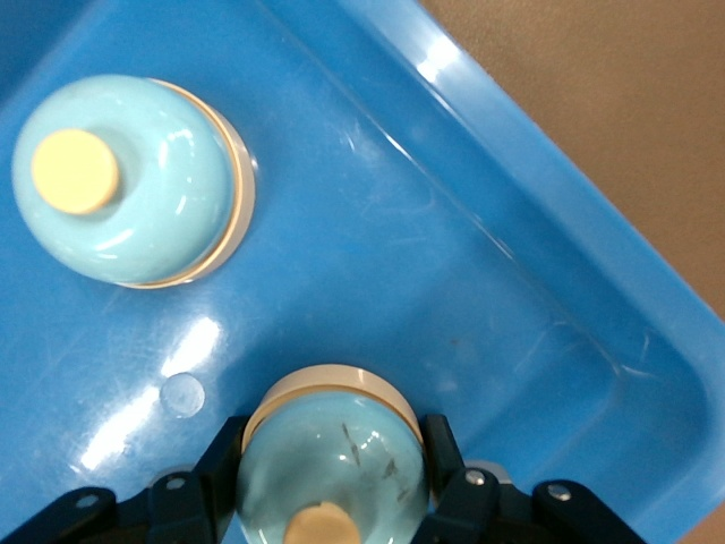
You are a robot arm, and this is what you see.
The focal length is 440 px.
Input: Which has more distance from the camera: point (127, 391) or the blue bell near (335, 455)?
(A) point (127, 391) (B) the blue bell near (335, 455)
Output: (A) point (127, 391)
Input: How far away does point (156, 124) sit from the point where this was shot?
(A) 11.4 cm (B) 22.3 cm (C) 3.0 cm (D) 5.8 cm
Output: (A) 11.4 cm
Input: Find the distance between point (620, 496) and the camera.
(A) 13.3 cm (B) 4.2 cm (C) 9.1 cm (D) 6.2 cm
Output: (A) 13.3 cm
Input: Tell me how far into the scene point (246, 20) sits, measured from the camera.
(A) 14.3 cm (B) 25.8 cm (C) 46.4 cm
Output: (A) 14.3 cm
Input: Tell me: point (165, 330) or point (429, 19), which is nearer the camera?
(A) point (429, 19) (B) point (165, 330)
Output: (A) point (429, 19)
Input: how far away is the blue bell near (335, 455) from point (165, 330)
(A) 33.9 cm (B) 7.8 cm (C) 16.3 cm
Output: (B) 7.8 cm
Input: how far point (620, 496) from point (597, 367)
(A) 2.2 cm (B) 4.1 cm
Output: (B) 4.1 cm
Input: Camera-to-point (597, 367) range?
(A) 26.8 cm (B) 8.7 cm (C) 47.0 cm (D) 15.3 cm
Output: (D) 15.3 cm
